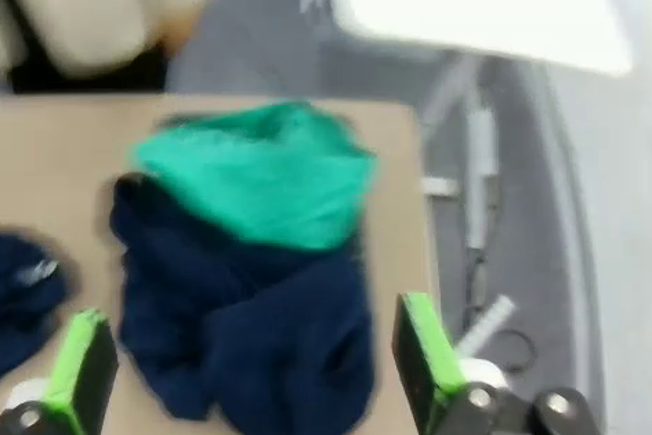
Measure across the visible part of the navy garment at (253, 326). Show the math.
Physical size ≈ 24.2 cm
Edge pixels: (125, 287), (371, 363)
Size in the image = √((371 - 125)² + (363 - 287)²) = 257 px
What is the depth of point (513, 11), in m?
0.819
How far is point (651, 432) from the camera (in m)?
1.072
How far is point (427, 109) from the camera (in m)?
1.191
